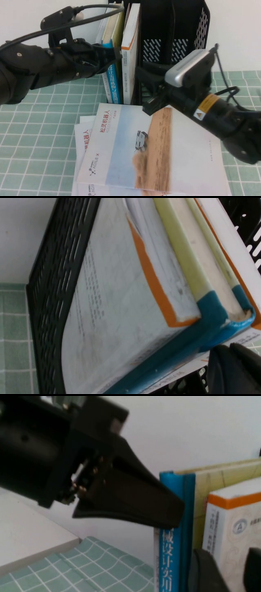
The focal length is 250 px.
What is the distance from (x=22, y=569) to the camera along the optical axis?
1.620ft

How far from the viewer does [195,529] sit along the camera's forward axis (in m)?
0.179

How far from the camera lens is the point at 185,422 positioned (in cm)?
37.6

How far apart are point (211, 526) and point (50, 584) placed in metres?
0.375

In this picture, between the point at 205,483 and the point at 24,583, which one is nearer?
the point at 205,483

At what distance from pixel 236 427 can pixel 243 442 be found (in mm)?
22

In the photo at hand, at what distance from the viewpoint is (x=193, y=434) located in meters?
0.372

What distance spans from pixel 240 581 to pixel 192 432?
247 mm

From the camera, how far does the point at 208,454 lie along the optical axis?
36.5 centimetres

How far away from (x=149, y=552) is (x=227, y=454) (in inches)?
9.61

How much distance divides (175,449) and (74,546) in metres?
0.352

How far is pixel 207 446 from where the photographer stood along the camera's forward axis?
14.29 inches

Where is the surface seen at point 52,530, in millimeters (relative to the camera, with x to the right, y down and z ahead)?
(-195, 87, 648)

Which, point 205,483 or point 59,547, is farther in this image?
point 59,547

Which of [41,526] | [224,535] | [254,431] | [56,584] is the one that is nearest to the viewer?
[224,535]

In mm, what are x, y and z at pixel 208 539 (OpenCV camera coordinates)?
(57, 30, 172)

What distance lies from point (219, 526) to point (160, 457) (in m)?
0.274

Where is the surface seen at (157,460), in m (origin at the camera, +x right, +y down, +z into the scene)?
(0.052, -0.064, 0.427)

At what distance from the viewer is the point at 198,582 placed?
0.274ft

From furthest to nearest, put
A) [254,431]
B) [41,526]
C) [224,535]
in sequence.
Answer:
[41,526], [254,431], [224,535]

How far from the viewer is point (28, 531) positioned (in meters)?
0.630

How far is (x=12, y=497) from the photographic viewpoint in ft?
2.851

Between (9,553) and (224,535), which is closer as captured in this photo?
(224,535)
